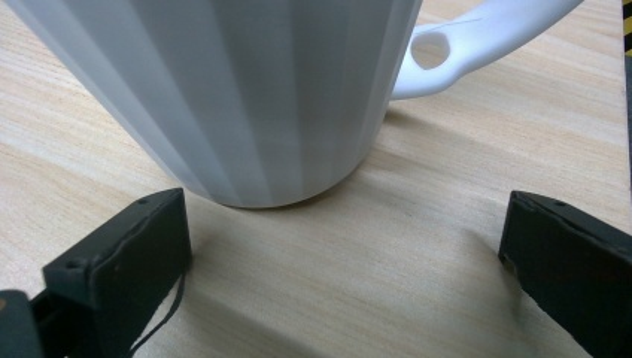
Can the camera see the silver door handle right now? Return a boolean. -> false
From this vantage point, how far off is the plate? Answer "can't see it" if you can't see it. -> can't see it
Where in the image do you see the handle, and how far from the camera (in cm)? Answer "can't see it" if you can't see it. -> (479, 39), 8.9 centimeters
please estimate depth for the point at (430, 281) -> It's 9.4 centimeters away.
